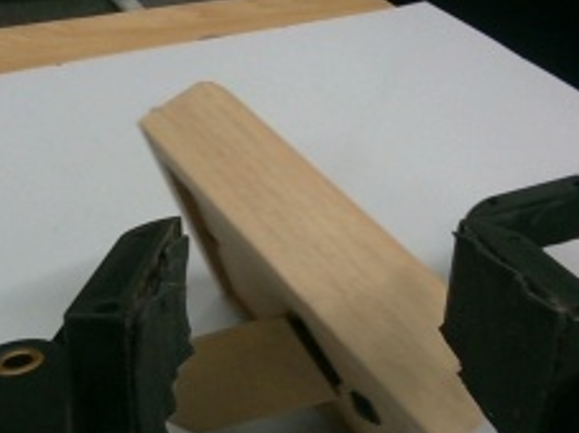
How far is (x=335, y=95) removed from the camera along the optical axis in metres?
0.428

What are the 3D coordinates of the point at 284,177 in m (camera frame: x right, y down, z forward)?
(-0.002, -0.010, 0.149)

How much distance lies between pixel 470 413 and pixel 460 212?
0.254 meters

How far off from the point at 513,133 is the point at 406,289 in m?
0.356

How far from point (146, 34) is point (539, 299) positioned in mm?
463

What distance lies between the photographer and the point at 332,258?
5.30 inches

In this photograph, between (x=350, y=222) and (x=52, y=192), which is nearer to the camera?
(x=350, y=222)

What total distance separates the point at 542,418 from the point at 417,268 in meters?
0.062

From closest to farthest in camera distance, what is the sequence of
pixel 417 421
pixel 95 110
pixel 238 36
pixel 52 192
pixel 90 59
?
pixel 417 421
pixel 52 192
pixel 95 110
pixel 90 59
pixel 238 36

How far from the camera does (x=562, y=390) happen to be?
7.0 centimetres

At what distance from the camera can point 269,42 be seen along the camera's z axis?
1.547 feet

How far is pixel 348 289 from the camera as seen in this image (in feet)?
0.426

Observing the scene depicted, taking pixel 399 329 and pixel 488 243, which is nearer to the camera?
pixel 488 243

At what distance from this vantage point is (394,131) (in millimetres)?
407

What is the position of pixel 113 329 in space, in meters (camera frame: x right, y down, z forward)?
(-0.022, 0.014, 0.068)

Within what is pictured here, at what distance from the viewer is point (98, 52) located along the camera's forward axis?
43.8 cm

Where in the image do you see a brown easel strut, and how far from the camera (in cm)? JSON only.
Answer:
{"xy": [251, 370], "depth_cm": 17.8}

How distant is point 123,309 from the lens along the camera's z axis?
0.227 feet
